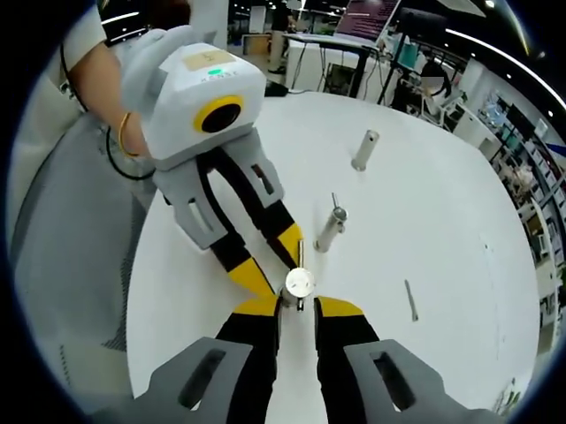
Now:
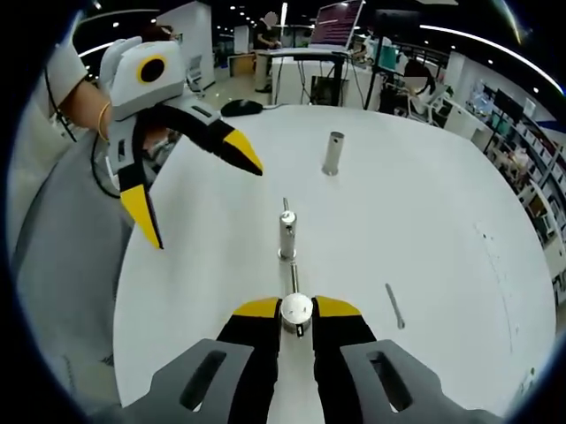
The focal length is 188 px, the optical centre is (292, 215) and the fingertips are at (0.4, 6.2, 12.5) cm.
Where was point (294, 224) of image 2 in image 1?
[344, 221]
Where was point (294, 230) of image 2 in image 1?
[343, 225]
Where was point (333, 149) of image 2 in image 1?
[366, 147]
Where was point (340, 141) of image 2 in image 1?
[375, 140]
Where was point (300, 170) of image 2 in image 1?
[330, 162]
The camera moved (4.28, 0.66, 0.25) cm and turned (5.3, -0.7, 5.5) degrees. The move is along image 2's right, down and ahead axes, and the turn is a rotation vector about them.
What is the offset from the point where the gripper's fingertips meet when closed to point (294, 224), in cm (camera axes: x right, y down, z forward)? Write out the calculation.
Same point in image 1: (344, 221)
Lens distortion: small
Corrected for the turn = (344, 221) rotated by (-5.3, 0.7, -5.5) degrees = (348, 233)
Disparity in x = 348 - 294 = 54 px
Pixels from centre = 348 - 292 = 56 px
Depth = (focal length * move right - pixels from centre * move ahead) / disparity = (188 * 4.28 - 56 * 0.25) / 54 = (804.64 - 14) / 54 = 790.64 / 54 = 14.6 cm
Right of the camera = (x - centre x) * depth / focal length = (294 - 292) * 14.6 / 188 = 0.2 cm
Down from the camera = (y - centre y) * depth / focal length = (224 - 215) * 14.6 / 188 = 0.7 cm
Offset = (right, down, depth) - fingertips = (0.2, 0.7, 14.6) - (0.4, 6.2, 12.5) = (-0.2, -5.5, 2.1) cm
If I closed now, would that point be between the fingertips? no
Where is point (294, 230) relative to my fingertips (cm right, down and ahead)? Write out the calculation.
Same point in image 1: (343, 225)
Lens distortion: small
Corrected for the turn = (343, 225) rotated by (-5.3, 0.7, -5.5) degrees = (347, 237)
Disparity in x = 347 - 294 = 53 px
Pixels from centre = 347 - 292 = 55 px
Depth = (focal length * move right - pixels from centre * move ahead) / disparity = (188 * 4.28 - 55 * 0.25) / 53 = (804.64 - 13.75) / 53 = 790.89 / 53 = 14.9 cm
Right of the camera = (x - centre x) * depth / focal length = (294 - 292) * 14.9 / 188 = 0.2 cm
Down from the camera = (y - centre y) * depth / focal length = (230 - 215) * 14.9 / 188 = 1.2 cm
Offset = (right, down, depth) - fingertips = (0.2, 1.2, 14.9) - (0.4, 6.2, 12.5) = (-0.2, -5.0, 2.4) cm
If I closed now, would that point be between the fingertips? no
